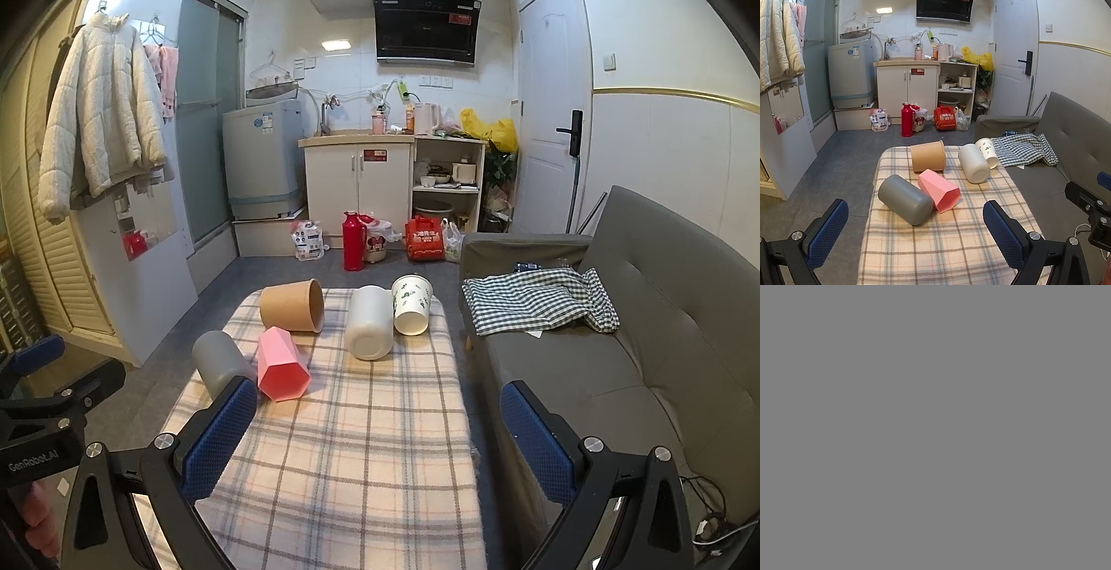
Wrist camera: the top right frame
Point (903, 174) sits 44.3 cm from the camera.
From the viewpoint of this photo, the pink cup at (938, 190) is 32.9 cm away.
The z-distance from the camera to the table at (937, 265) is 23.2 cm.
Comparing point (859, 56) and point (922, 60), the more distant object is point (922, 60).
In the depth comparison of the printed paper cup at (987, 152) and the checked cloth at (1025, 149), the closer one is the printed paper cup.
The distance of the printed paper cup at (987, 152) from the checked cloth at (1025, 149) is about 62.5 cm.
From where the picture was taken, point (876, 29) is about 172.4 cm away.
